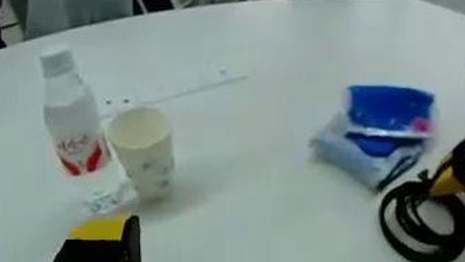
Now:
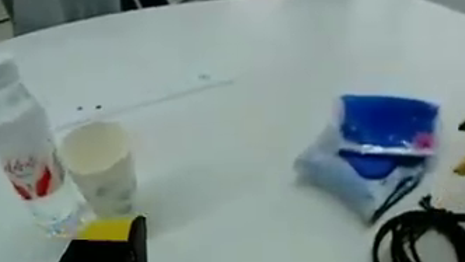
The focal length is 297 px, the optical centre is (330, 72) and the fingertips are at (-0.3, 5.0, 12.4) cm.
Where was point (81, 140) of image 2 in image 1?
[126, 123]
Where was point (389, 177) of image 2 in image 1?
[391, 155]
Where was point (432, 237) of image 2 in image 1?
[431, 204]
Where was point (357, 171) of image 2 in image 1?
[364, 150]
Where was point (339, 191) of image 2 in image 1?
[348, 166]
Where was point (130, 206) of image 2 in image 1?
[167, 182]
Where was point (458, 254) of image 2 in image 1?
[455, 217]
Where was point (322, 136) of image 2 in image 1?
[332, 121]
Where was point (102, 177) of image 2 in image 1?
[147, 153]
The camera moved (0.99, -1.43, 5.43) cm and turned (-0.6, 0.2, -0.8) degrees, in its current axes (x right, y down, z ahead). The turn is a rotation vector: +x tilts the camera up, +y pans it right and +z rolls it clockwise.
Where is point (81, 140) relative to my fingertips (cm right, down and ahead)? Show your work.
Match in image 1: (126, 123)
Lens distortion: too large to triangulate
Depth ≈ 18.7 cm
Right of the camera ≈ -21.7 cm
Down from the camera ≈ 5.9 cm
Offset = (right, down, depth) − fingertips = (-21.7, 5.9, 18.7) − (-0.3, 5.0, 12.4) = (-21.4, 0.9, 6.3) cm
Would the fingertips close on that exact spot? no
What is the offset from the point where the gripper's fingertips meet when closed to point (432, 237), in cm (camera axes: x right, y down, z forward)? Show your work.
Match in image 1: (431, 204)
Lens distortion: too large to triangulate
Depth ≈ 24.7 cm
Right of the camera ≈ 10.0 cm
Down from the camera ≈ 16.1 cm
Offset = (right, down, depth) − fingertips = (10.0, 16.1, 24.7) − (-0.3, 5.0, 12.4) = (10.3, 11.1, 12.3) cm
Would the fingertips close on that exact spot? no
